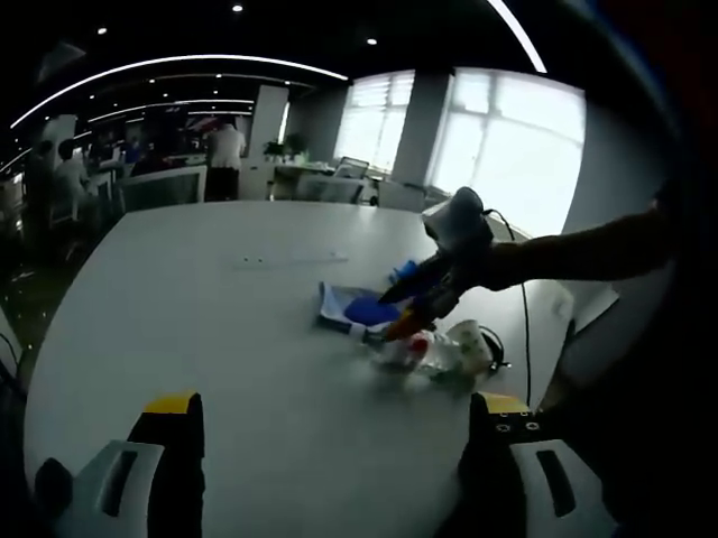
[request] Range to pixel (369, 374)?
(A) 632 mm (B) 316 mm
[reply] (B)
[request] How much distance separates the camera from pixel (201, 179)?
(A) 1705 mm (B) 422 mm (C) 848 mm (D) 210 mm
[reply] (C)
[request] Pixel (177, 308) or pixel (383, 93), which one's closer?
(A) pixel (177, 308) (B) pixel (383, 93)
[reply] (A)
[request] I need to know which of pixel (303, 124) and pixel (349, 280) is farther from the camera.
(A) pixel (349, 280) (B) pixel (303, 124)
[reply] (B)
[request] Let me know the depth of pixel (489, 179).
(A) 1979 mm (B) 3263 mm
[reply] (A)
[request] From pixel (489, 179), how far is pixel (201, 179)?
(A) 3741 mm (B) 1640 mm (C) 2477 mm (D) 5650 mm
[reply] (C)
